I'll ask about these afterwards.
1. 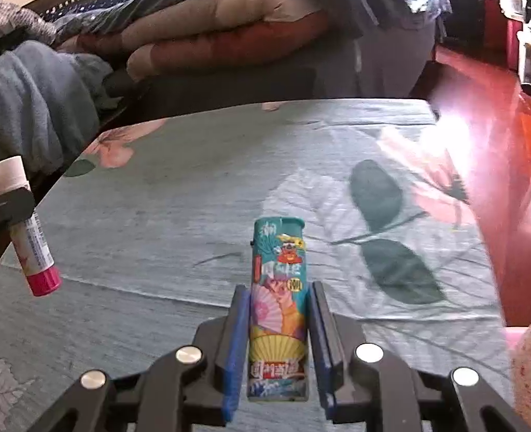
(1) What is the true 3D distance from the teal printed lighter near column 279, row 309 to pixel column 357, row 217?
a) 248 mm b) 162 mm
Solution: b)
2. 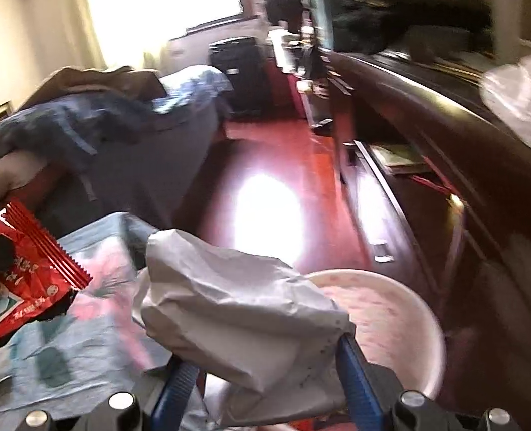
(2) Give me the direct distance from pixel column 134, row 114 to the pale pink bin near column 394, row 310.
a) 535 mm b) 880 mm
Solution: b)
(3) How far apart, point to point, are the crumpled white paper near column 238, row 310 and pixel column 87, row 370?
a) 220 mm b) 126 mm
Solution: a)
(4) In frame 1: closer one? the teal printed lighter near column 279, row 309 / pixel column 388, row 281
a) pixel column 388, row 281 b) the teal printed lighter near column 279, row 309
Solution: b)
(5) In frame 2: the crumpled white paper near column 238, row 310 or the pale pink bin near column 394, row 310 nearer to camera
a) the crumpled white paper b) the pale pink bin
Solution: a)
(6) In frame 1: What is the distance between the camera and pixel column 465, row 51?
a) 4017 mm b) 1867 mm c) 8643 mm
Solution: b)
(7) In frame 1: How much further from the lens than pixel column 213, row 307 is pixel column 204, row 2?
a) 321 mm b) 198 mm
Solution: a)
